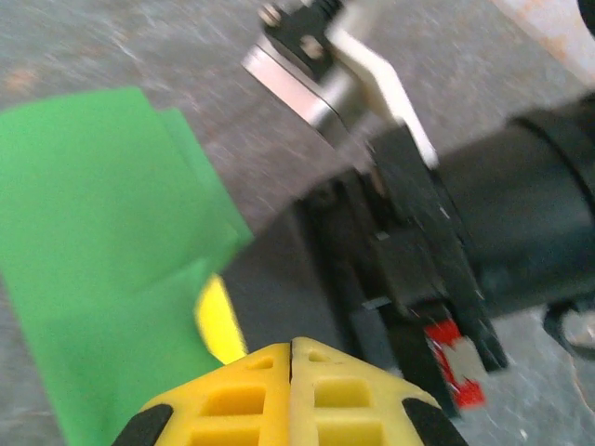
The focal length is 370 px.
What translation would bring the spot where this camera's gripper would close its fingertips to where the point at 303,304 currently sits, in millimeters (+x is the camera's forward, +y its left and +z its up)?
(18, -2, 10)

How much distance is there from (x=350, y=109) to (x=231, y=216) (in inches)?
3.31

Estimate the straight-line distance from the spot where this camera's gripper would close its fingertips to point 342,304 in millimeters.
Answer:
27

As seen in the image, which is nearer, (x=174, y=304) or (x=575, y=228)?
(x=575, y=228)

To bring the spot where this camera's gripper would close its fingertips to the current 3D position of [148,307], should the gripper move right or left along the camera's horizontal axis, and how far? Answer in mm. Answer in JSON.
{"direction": "left", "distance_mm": 61}

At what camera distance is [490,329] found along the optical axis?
0.079 m

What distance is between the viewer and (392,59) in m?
0.323

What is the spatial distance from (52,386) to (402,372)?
0.396 feet

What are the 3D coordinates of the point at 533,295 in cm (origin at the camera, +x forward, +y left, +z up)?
(9.6, -6.4, -1.9)

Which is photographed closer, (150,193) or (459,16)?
(150,193)

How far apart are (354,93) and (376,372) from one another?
0.301 feet

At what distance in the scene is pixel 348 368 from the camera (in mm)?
74

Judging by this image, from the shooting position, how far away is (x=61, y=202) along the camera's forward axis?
16.2cm

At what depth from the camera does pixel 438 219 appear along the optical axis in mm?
79

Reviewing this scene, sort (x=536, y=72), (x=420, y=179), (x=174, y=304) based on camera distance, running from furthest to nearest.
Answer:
(x=536, y=72) → (x=174, y=304) → (x=420, y=179)

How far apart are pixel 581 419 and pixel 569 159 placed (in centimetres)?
17.9

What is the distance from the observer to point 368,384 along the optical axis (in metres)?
0.069

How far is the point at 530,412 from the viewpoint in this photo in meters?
0.186

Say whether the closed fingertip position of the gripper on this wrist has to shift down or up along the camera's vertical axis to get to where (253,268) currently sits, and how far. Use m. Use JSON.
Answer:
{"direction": "up", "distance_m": 0.020}

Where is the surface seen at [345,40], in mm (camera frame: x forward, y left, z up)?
(113, -16, 57)

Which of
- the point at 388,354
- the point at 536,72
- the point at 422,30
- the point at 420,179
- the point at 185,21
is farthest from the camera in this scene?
the point at 536,72

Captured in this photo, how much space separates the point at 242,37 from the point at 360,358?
245mm

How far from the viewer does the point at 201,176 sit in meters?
0.193

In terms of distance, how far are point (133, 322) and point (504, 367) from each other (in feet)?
0.426

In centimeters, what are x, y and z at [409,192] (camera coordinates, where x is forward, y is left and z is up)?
(8.1, -2.6, 0.7)

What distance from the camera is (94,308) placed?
0.475 ft
